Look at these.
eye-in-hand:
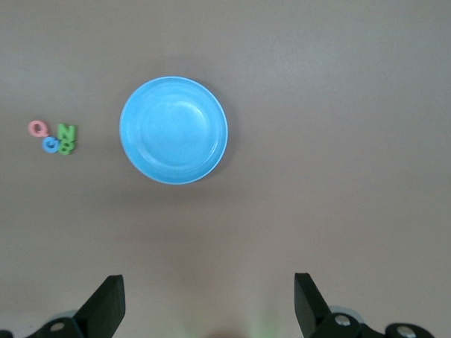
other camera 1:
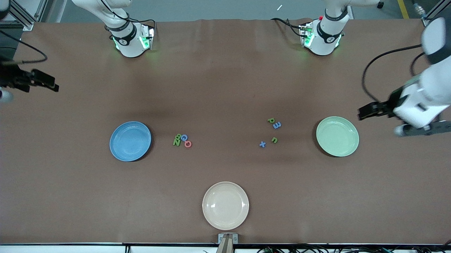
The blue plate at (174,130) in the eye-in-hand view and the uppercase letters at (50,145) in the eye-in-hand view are 247 mm apart.
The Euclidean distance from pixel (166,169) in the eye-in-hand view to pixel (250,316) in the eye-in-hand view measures 385 mm.
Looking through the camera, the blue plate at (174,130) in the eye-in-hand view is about 551 mm away.
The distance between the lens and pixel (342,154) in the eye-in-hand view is 552 mm.
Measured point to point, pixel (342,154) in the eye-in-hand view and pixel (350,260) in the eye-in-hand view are 233 mm apart.
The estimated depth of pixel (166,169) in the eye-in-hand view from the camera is 562 mm.
